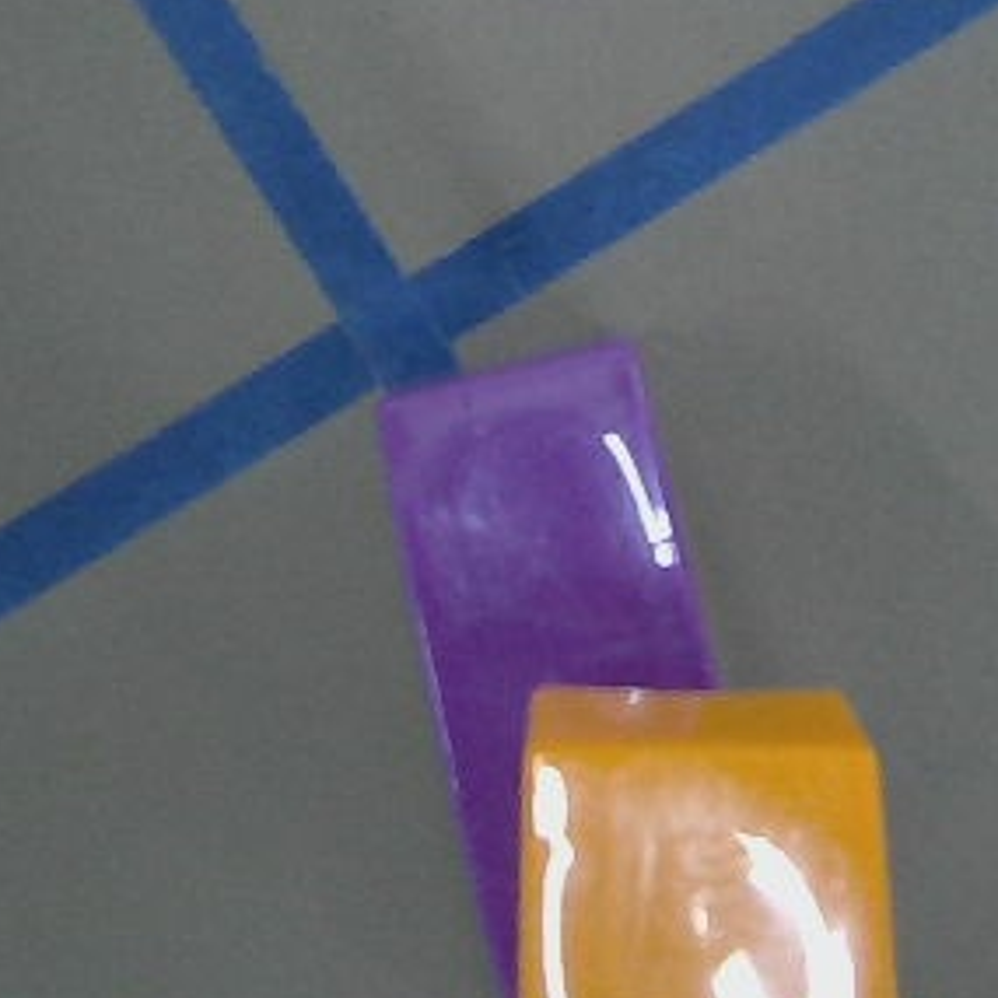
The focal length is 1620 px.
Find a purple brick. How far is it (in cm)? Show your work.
Position in the image: (534, 551)
Edges: (434, 699), (708, 641)
Size in the image = sqrt((708 - 434)**2 + (699 - 641)**2) = 280 px
True size ~ 3.1 cm
Depth = focal length * true size / size in the image = 1620 * 3.1 / 280 = 17.9 cm
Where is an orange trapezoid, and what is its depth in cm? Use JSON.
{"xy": [705, 933], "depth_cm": 13.3}
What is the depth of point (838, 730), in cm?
14.1
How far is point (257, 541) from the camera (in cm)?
20.7
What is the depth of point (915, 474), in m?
0.205
